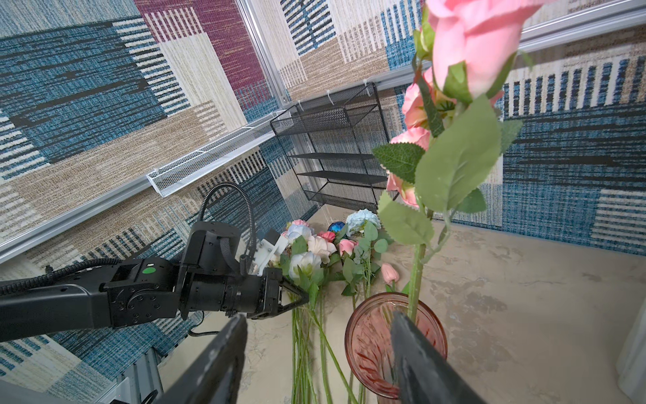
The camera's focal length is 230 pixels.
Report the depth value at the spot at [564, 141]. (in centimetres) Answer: About 41.3 cm
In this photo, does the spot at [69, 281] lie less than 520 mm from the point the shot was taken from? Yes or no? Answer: Yes
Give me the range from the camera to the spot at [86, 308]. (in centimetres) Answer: About 24.8 cm
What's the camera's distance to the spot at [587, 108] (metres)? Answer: About 0.374 m
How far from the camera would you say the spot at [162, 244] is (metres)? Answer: About 0.653 m
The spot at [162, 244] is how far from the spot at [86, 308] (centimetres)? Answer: About 45.1 cm
